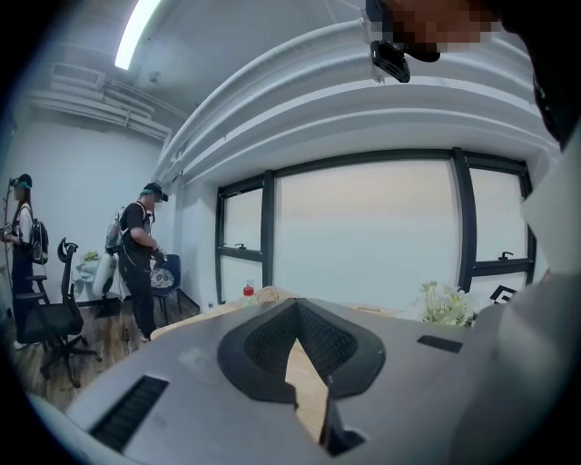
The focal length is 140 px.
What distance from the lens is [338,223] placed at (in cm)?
103.8

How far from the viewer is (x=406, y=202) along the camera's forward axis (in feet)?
2.627

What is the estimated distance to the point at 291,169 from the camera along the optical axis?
1198 mm

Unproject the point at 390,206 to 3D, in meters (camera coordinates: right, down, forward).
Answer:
(0.703, -0.188, 0.854)

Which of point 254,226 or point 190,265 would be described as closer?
point 254,226

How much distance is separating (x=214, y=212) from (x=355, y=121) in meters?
1.778

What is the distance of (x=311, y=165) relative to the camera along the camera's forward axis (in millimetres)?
1101

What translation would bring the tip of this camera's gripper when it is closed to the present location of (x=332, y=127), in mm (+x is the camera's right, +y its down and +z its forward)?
(251, -734, 632)

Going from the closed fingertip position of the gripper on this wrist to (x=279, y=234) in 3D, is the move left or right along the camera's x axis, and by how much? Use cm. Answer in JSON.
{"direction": "left", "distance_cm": 13.4}

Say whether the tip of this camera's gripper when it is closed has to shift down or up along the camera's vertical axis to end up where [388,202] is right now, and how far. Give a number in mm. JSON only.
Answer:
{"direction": "up", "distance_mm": 276}

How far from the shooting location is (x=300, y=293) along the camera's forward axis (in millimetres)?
1176

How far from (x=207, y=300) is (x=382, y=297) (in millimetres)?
1936

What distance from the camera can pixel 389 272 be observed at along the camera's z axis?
845 millimetres

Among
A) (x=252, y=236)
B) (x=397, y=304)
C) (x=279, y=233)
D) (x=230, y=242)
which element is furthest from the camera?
(x=230, y=242)

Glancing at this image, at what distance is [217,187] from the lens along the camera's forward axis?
1668 mm

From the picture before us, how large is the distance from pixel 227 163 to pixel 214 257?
116.3 centimetres

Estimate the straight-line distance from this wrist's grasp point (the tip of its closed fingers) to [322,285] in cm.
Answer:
107.1

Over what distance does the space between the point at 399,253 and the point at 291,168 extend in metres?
1.127

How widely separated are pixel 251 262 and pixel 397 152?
162.6 cm

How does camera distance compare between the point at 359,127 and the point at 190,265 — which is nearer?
the point at 359,127

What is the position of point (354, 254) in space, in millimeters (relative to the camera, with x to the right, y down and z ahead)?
(464, 164, 972)

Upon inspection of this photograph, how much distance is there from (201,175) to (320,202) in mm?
1545

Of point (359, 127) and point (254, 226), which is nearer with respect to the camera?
point (359, 127)

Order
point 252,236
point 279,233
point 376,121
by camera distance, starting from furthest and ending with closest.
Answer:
point 252,236 → point 279,233 → point 376,121

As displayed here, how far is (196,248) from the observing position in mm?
1500

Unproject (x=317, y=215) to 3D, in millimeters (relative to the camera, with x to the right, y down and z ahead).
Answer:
(205, -142, 1121)

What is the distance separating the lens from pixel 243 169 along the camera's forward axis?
4.073 ft
